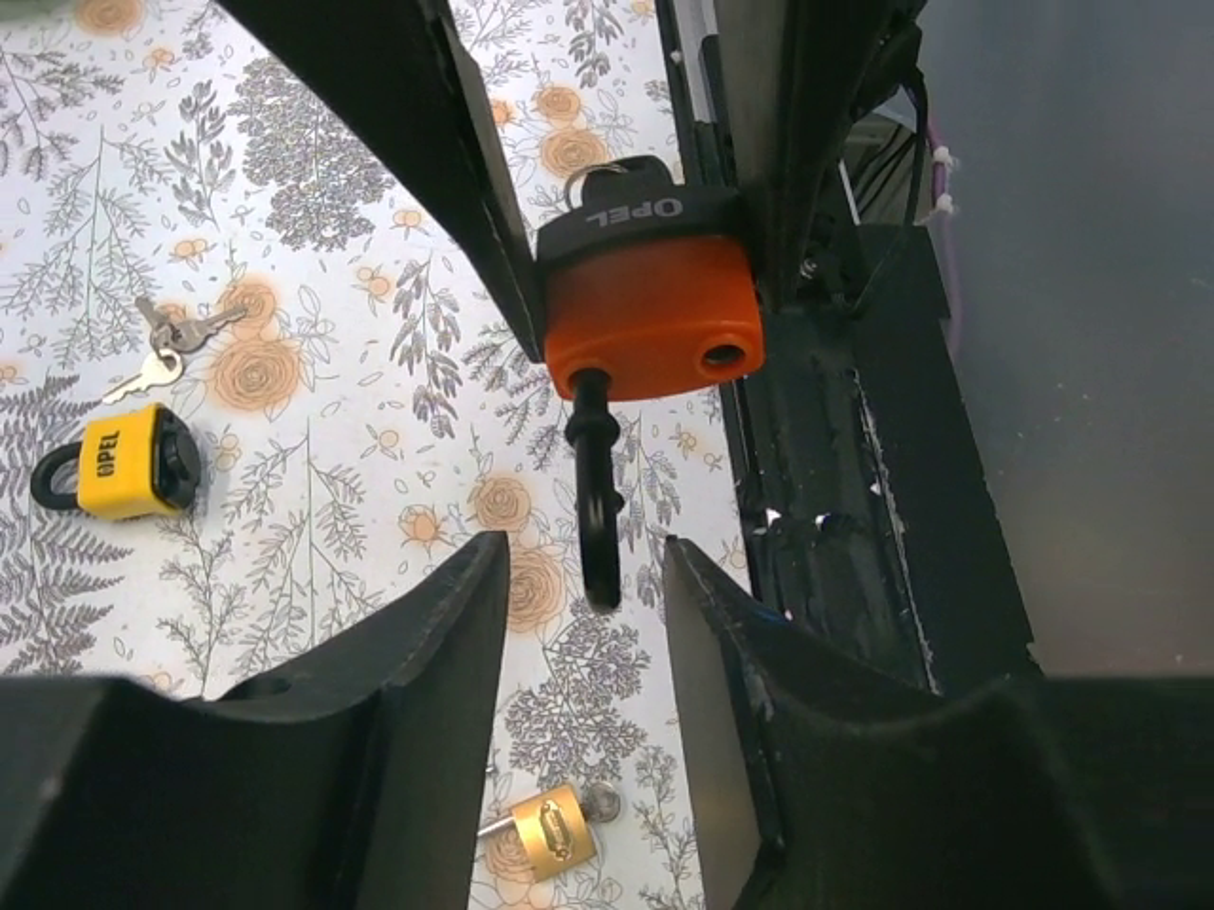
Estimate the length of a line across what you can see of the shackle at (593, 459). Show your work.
Physical span ~ 4.5 cm
Opposite edges: (589, 370), (601, 610)
Span in pixels = sqrt((601 - 589)**2 + (610 - 370)**2) = 240 px
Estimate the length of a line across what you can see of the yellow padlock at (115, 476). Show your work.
Physical span ~ 4.6 cm
Opposite edges: (110, 418), (119, 520)
Span in pixels = sqrt((119 - 110)**2 + (520 - 418)**2) = 102 px
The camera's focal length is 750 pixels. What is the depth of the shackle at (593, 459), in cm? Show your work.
Depth = focal length * physical span / span in pixels = 750 * 4.5 / 240 = 14.1 cm
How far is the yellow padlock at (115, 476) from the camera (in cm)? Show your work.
Depth = focal length * physical span / span in pixels = 750 * 4.6 / 102 = 33.8 cm
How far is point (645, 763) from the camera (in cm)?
31.6
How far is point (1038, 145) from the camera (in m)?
0.474
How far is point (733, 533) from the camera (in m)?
0.357
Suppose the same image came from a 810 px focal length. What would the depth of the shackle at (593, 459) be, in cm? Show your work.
Depth = focal length * physical span / span in pixels = 810 * 4.5 / 240 = 15.2 cm
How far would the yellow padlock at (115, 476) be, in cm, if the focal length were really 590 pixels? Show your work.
Depth = focal length * physical span / span in pixels = 590 * 4.6 / 102 = 26.6 cm
